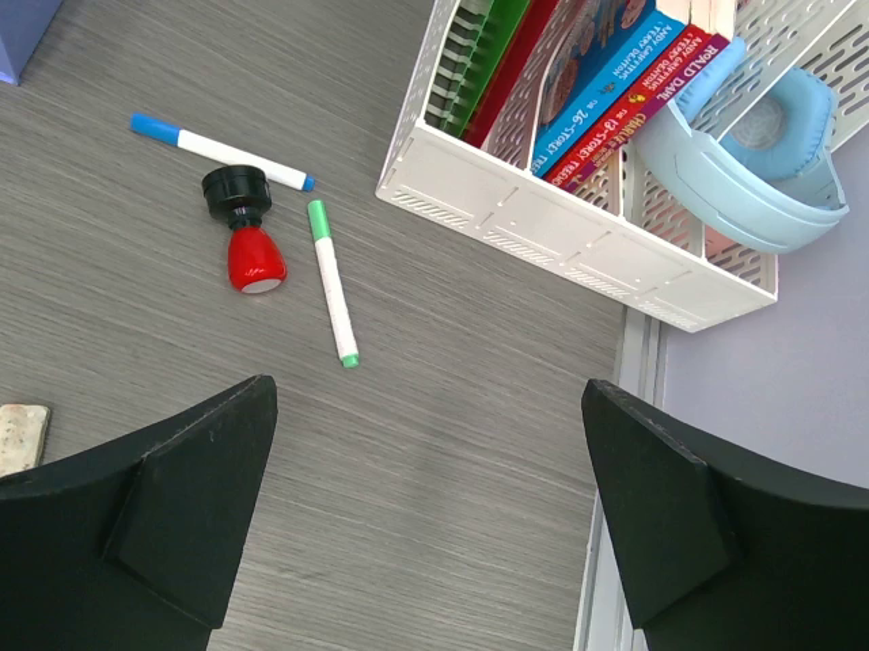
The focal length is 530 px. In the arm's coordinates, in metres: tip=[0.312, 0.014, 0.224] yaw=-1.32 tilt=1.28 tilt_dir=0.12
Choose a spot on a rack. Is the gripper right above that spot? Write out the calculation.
Rack: pixel (619, 238)
Going straight down, the gripper lands at: (302, 468)
Gap right in the image: about 0.203 m
Gap up in the image: about 0.168 m
Image right, in the arm's axes = (cos(yaw), sin(yaw)) = (cos(-1.32), sin(-1.32)) = (0.248, -0.969)
Image up, in the arm's axes = (-sin(yaw), cos(yaw)) = (0.969, 0.248)
Move = gap right * image right + gap up * image up = 0.203 * (0.248, -0.969) + 0.168 * (0.969, 0.248) = (0.213, -0.155) m
Goal = tip + move = (0.312, 0.014) + (0.213, -0.155) = (0.525, -0.141) m
Length of the move = sqrt(0.213^2 + (-0.155)^2) = 0.263 m
Lined up (within 0.02 m)? 0.263 >= 0.02, so no
